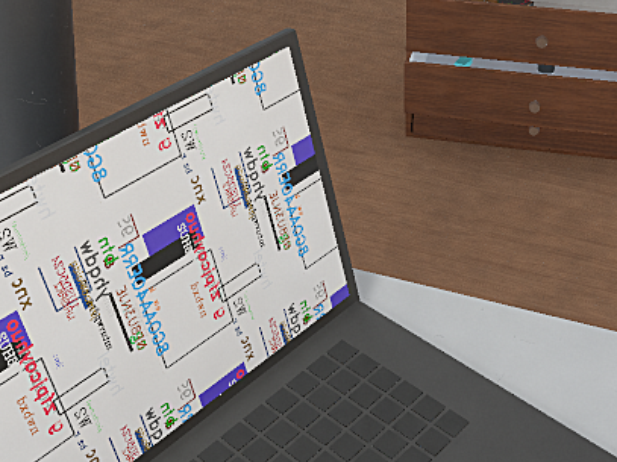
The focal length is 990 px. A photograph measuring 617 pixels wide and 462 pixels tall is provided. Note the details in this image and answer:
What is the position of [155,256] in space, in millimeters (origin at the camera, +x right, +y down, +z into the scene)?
(-89, 15, 587)

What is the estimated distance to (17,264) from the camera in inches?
20.79

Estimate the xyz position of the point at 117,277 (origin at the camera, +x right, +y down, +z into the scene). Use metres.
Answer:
(-0.107, 0.026, 0.572)

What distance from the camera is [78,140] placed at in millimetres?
536

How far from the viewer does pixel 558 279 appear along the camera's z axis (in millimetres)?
2098

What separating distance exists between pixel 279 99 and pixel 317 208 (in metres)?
0.085

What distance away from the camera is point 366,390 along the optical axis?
65.2cm

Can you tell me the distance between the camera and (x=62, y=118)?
0.632m

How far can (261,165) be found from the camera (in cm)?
62.7

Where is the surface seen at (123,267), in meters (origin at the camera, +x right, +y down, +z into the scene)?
(-0.104, 0.020, 0.573)

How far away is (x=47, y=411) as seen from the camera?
561 mm

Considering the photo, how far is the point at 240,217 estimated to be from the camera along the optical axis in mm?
624

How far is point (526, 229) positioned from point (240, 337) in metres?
1.679

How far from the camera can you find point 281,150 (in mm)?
635
